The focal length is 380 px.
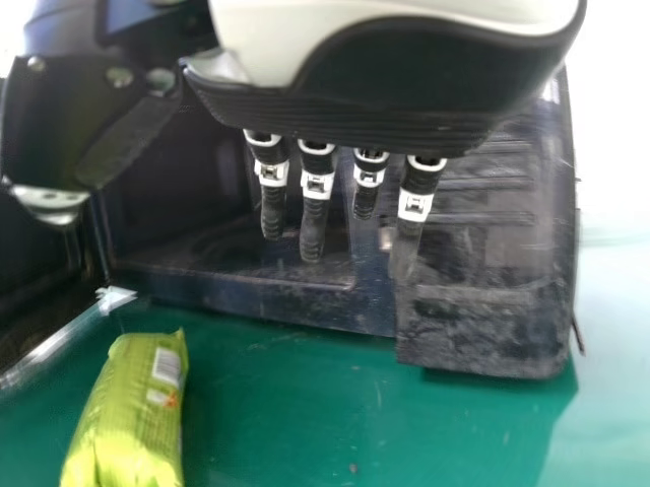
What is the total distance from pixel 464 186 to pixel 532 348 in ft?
0.325

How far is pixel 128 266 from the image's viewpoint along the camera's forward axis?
37.0cm

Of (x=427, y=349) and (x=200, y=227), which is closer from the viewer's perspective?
(x=427, y=349)

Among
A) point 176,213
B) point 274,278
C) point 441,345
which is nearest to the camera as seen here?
point 441,345

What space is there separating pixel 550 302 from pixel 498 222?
0.052 meters

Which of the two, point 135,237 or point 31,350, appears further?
point 135,237

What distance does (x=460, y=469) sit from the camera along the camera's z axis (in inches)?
6.35

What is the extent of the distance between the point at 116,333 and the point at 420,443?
0.297m

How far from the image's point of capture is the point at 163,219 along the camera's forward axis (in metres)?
0.443

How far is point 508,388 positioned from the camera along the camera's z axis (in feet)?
0.693

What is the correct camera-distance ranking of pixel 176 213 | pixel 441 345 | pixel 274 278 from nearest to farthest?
pixel 441 345 < pixel 274 278 < pixel 176 213

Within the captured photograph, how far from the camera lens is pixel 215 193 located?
0.538m

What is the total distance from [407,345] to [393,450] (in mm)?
67

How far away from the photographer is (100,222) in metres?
0.360

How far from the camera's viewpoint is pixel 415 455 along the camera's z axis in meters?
0.174

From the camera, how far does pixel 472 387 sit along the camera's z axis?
219 mm

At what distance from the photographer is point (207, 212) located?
20.49 inches

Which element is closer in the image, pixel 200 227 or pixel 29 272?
pixel 29 272

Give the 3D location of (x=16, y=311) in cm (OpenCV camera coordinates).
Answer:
(-29.3, 6.5, 24.7)

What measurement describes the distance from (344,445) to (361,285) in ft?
0.360

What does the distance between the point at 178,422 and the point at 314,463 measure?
7.3 cm

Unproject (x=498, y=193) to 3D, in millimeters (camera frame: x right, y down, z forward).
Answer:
(73, -23, 183)

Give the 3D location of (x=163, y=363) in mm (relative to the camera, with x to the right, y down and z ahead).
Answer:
(-109, 72, 195)
